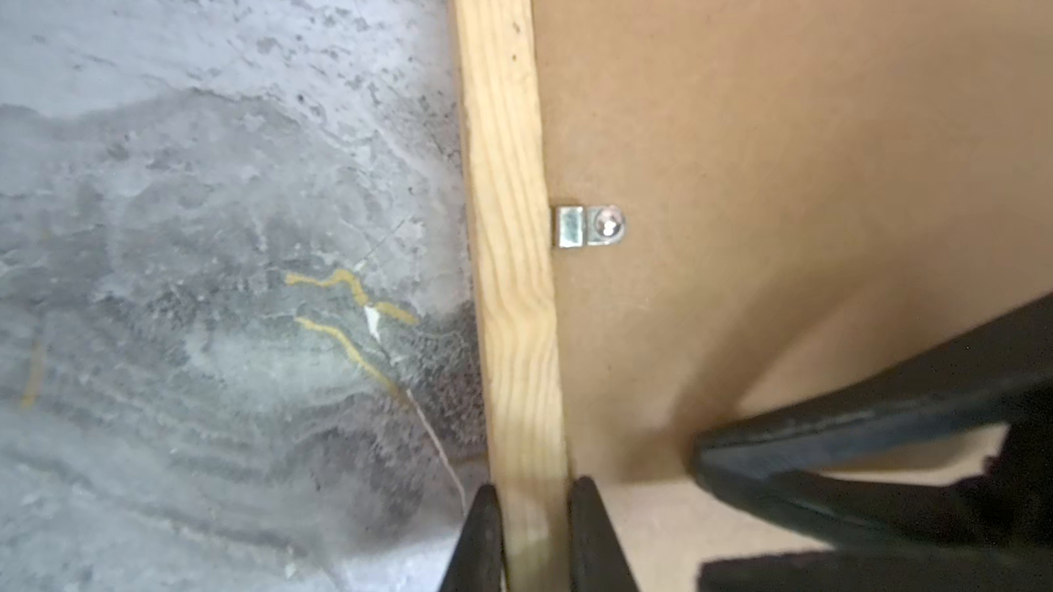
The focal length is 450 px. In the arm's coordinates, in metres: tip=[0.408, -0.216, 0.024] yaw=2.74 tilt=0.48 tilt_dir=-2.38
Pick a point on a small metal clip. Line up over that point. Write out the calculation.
Small metal clip: at (589, 224)
Spot straight below the gripper: (530, 510)
Offset right in the image ≈ 0.016 m
Offset up in the image ≈ 0.057 m
Image right, in the arm's axes = (cos(yaw), sin(yaw)) = (cos(2.74), sin(2.74)) = (-0.920, 0.391)
Image up, in the arm's axes = (-sin(yaw), cos(yaw)) = (-0.391, -0.920)
Move = offset right · image right + offset up · image up = 0.016 · (-0.920, 0.391) + 0.057 · (-0.391, -0.920) = (-0.037, -0.046) m
Goal = tip + move = (0.408, -0.216) + (-0.037, -0.046) = (0.371, -0.262) m
Distance to move = √((-0.037)² + (-0.046)²) = 0.059 m
Lined up before the move (within 0.02 m)? 0.059 ≥ 0.02, so no
